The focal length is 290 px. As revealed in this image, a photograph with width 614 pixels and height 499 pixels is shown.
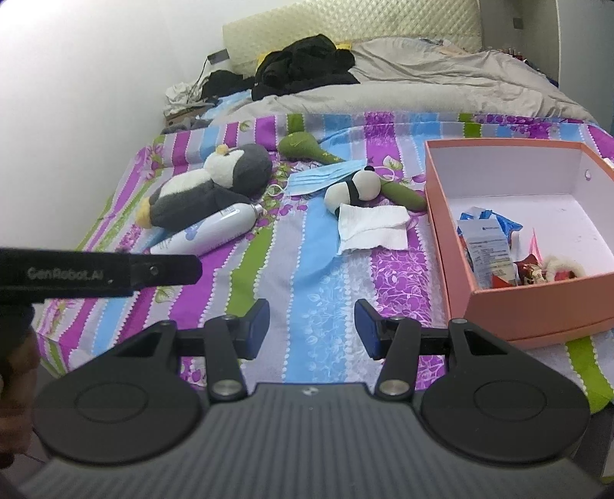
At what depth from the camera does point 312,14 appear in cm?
151.9

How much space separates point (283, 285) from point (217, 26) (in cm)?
221.3

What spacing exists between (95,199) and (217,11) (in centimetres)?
163.3

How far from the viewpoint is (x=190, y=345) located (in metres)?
0.091

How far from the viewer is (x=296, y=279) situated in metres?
0.421

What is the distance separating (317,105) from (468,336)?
811 millimetres

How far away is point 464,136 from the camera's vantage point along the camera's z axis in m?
0.623

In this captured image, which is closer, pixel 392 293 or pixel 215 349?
pixel 215 349

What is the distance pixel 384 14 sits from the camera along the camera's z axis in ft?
4.700

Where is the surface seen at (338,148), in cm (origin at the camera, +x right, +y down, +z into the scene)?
(6.9, -22.9, 69.6)

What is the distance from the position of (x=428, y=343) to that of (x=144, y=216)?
1.892 feet

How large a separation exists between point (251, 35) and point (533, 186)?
2.042 metres

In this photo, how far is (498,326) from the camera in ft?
0.720

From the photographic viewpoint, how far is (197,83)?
1.732m

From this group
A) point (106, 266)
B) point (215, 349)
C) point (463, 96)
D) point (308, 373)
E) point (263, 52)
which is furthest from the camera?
point (263, 52)

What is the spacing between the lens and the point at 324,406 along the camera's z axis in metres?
0.055

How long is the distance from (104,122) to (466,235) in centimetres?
173.4

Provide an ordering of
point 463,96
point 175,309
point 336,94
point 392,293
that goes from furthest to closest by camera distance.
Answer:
point 336,94 → point 463,96 → point 175,309 → point 392,293

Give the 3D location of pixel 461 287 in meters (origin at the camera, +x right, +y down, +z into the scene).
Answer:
(0.139, 0.045, 0.237)

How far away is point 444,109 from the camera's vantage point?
65.9cm

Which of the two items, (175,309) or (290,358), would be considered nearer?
(290,358)

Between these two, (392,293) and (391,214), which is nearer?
(392,293)

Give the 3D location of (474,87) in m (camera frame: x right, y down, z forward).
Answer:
(0.523, -0.488, 0.715)
